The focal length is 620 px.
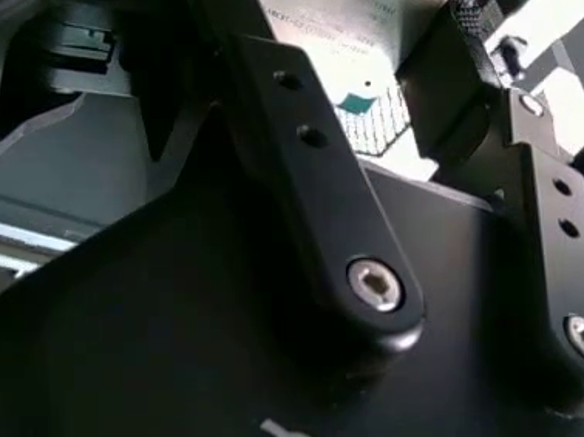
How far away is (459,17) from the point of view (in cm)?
14.6

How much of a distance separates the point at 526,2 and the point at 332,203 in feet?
0.395

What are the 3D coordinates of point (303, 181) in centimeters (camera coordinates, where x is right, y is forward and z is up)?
(0.2, 7.7, 0.5)

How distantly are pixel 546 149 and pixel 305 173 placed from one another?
0.193ft

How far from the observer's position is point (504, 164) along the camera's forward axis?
10.9 cm

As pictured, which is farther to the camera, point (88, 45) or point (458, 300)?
point (88, 45)

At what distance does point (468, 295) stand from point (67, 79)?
0.261 ft

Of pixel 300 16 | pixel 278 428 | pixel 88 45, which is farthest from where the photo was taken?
pixel 300 16

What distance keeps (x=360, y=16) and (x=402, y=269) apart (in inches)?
3.67

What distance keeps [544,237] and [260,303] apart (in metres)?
0.044

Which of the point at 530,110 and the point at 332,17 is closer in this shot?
the point at 530,110

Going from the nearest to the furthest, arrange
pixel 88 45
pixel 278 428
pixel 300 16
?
pixel 278 428 → pixel 88 45 → pixel 300 16

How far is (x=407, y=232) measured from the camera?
89 millimetres

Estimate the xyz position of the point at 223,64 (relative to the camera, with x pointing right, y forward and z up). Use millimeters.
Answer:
(-10, 91, 23)

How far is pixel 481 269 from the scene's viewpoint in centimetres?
8.9

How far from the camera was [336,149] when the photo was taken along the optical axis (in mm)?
84

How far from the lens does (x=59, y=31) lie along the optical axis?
4.19 inches

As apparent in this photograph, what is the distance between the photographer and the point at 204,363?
6.6 centimetres

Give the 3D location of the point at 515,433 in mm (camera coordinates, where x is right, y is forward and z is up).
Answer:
(27, 72, -26)

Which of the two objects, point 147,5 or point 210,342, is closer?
point 210,342

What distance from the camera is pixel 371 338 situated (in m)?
0.065

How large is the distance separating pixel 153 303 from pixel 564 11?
14.7 cm

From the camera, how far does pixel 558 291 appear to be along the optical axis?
0.081 m
